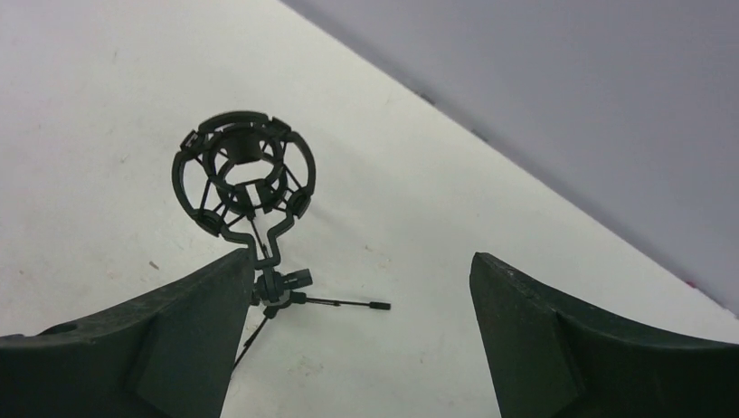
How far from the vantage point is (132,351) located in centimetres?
7.2

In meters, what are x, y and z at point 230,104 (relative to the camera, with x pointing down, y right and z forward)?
(-0.126, -0.168, 0.472)

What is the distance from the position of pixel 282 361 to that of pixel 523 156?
38.8 cm

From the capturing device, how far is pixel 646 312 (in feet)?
1.626

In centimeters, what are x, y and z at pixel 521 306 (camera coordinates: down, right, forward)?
(2.5, 3.9, 10.0)

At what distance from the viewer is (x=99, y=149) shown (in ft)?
1.423

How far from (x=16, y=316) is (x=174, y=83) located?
0.960ft

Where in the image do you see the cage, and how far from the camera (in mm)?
(244, 170), 290 mm

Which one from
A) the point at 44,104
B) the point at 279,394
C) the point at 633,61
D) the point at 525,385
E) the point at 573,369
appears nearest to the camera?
the point at 573,369

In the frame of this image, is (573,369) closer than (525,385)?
Yes

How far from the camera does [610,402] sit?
0.212ft

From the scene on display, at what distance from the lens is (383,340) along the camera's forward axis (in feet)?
1.424

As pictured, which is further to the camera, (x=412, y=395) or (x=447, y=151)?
(x=447, y=151)

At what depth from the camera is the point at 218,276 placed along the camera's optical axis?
4.46 inches

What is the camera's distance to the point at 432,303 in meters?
0.453

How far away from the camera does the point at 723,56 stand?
29.0 cm

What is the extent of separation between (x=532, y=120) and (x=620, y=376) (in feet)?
1.450

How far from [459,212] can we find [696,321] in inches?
13.57
